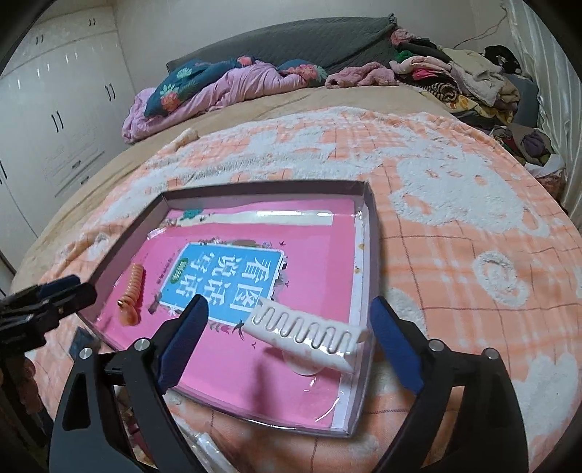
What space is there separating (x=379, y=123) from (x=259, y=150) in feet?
1.006

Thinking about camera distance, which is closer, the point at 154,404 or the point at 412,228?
the point at 154,404

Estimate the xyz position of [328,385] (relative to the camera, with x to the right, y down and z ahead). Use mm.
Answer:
(26, 99, 125)

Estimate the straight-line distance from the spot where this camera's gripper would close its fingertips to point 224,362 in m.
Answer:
0.080

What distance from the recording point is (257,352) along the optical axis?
0.496 feet

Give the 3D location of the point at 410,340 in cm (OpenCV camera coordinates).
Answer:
(4.7, 3.9, 7.0)

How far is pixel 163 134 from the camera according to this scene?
1.090m

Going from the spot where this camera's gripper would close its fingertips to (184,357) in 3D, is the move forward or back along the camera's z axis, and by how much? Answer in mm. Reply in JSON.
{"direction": "back", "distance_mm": 53}

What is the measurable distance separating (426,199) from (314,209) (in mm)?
145

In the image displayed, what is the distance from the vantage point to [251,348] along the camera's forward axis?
154mm

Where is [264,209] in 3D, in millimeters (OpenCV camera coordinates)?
(-31, -37, 274)

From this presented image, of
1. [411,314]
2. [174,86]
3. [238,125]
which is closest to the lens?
[411,314]

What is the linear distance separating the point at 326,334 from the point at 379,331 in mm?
32

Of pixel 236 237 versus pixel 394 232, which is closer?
pixel 394 232

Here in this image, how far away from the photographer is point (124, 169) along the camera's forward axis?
0.725 metres

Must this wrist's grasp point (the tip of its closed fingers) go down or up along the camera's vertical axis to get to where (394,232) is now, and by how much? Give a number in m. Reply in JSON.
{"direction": "up", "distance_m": 0.043}

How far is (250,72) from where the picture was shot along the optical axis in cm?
108.4

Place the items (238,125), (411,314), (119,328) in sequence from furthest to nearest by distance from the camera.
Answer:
(238,125) > (119,328) > (411,314)

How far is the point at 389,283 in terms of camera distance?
169 millimetres

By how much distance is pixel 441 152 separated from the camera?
0.326m

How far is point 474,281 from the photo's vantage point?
0.145m

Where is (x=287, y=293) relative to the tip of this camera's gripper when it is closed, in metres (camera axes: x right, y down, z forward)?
(-0.003, 0.010, 0.057)

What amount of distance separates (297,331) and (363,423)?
0.080 m

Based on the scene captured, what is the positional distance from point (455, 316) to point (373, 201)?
128 millimetres

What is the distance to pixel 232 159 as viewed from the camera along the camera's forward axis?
1.410 ft

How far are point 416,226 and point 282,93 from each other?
1.308m

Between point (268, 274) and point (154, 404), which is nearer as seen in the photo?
point (154, 404)
